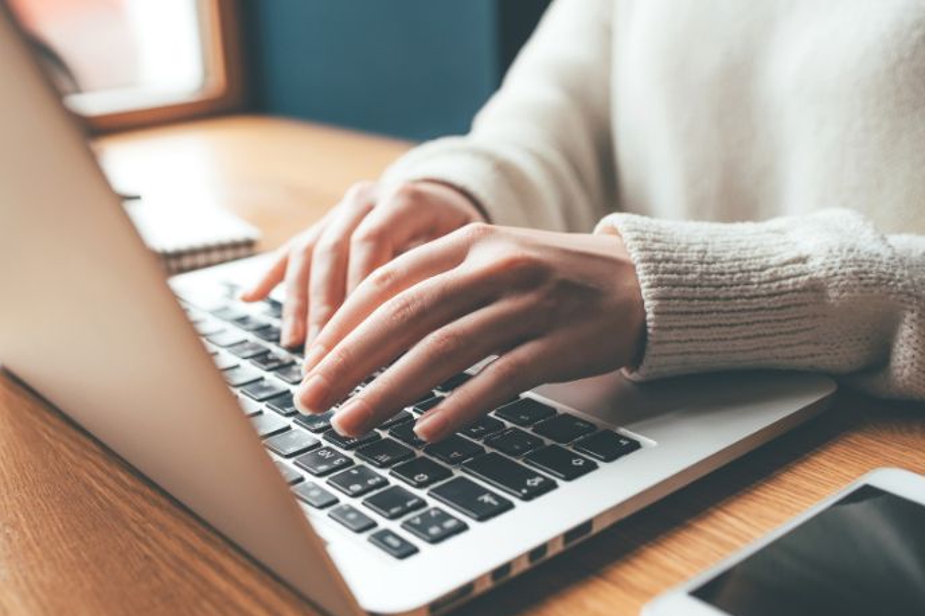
Could you tell me how far apart the black key located at 508,476 and the point at 491,522 really are in centimetres? Return JSON.
=> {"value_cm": 3.1}
How far into the scene is the point at 807,254, counting from the camera in centimetres? Return JSON.
=> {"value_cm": 63.1}
The black key located at 508,476 — depth in centimetres? Return JSON.
=> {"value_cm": 54.7}
Judging from the image, how far is the point at 783,97 from the point at 807,254 in centimetres? Return JSON.
=> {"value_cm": 21.8}
Give me the range from the camera to the point at 836,182. Measure in centimetres. Return JSON.
=> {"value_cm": 79.2}
Work out how far the point at 783,97 is from the camera's viewpoint. Measure in centimetres. Return JSON.
=> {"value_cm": 82.0}
From the camera, how far is the point at 491,522 in centimetres? Return JSON.
=> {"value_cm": 52.1}
